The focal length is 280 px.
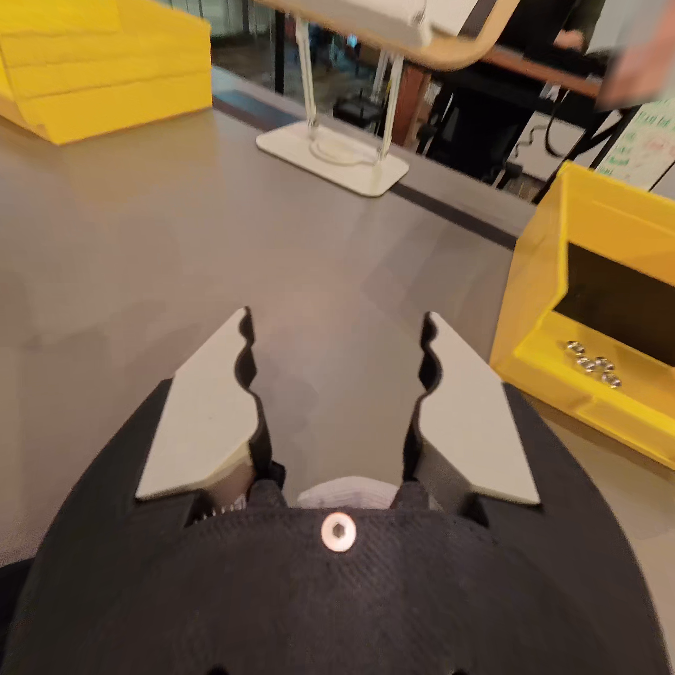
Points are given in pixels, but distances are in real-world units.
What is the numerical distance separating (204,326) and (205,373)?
162mm

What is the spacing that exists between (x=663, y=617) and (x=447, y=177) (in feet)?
1.869

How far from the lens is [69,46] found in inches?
12.27

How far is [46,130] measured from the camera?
13.19 inches

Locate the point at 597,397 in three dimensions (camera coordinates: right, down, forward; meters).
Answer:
(0.185, 0.043, 0.201)

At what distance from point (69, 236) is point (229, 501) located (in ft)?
1.090

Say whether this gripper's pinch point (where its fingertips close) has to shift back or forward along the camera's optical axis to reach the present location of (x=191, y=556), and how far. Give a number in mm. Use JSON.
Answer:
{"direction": "back", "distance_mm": 106}

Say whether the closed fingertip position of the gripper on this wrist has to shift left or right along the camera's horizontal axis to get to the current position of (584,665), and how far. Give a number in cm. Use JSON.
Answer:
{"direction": "right", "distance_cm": 3.2}

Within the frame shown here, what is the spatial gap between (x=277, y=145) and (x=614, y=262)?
46.9cm

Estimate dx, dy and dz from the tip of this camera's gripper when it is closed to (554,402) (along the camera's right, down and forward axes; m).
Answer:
(0.174, 0.067, 0.076)

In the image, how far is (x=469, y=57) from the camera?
29.9 cm

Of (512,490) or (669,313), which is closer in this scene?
(512,490)

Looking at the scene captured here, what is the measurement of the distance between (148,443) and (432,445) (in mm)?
69

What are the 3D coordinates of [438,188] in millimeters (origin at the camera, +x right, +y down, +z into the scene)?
(169, -250, 476)

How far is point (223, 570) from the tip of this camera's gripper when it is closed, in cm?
12.1

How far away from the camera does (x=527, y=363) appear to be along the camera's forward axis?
8.28 inches

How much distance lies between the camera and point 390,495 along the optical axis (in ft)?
0.607

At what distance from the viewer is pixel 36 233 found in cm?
26.2

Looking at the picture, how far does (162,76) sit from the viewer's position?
40.8 cm

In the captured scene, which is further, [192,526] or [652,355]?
[652,355]

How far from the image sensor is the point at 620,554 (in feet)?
0.166

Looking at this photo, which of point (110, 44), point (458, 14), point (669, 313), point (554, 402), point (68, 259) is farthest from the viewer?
point (110, 44)

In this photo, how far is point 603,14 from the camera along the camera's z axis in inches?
55.83

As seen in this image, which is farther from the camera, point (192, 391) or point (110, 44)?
point (110, 44)

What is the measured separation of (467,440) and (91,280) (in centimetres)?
30.7

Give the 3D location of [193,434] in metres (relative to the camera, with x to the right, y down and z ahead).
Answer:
(-0.036, 0.024, 0.071)

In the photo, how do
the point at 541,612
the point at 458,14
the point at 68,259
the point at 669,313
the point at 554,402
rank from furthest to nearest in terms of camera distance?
the point at 458,14
the point at 669,313
the point at 68,259
the point at 554,402
the point at 541,612
